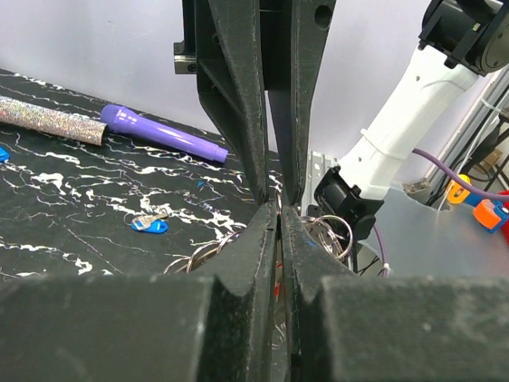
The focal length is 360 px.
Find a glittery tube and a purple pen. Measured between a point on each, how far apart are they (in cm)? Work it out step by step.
Glittery tube: pixel (16, 112), depth: about 56.2 cm
Purple pen: pixel (123, 121), depth: about 62.5 cm
Difference in the image plane: about 14.5 cm
Depth difference = 62.5 - 56.2 = 6.3 cm
Distance = sqrt(difference in the image plane^2 + depth difference^2) = sqrt(14.5^2 + 6.3^2) = 15.8 cm
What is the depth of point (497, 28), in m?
0.340
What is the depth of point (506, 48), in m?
0.365
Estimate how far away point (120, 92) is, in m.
0.747
